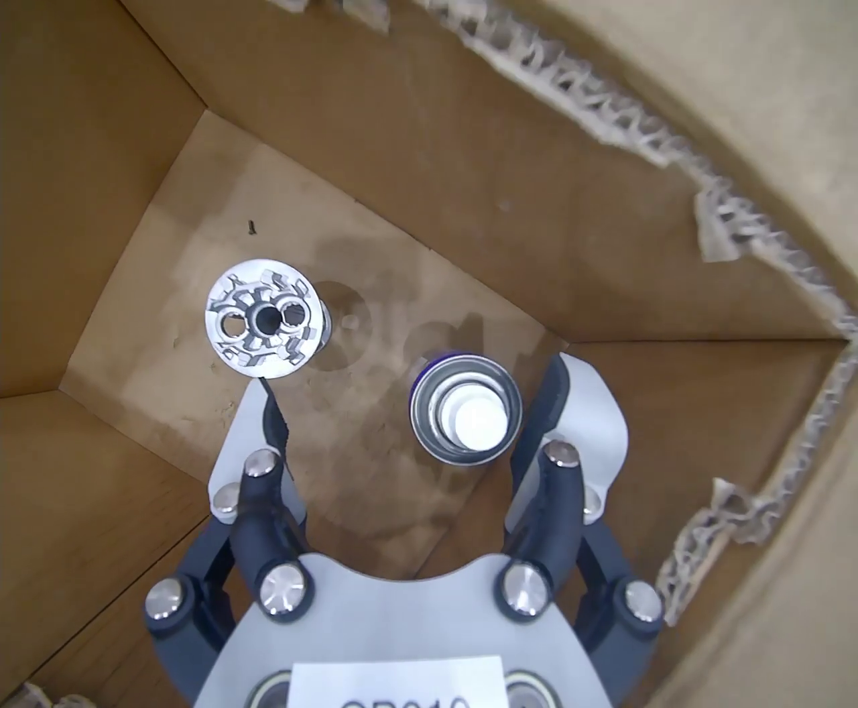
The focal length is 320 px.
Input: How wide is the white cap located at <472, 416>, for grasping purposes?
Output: Maybe 2.4 cm.
